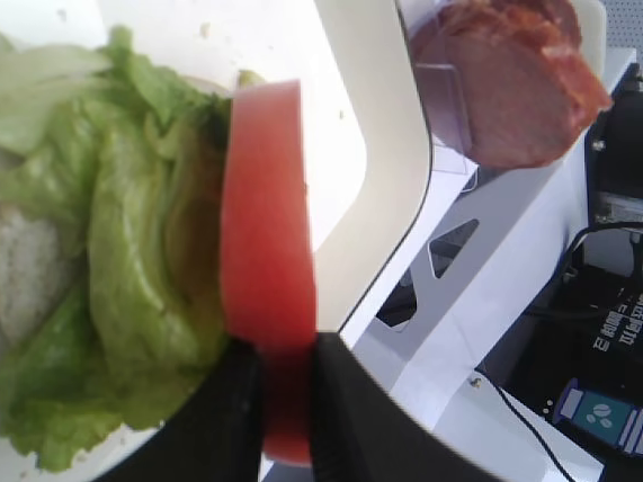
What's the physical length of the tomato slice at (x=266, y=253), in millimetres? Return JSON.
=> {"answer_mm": 80}
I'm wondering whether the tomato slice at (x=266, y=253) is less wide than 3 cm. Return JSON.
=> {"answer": true}
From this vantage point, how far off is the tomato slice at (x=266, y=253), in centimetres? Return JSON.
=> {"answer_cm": 9.9}
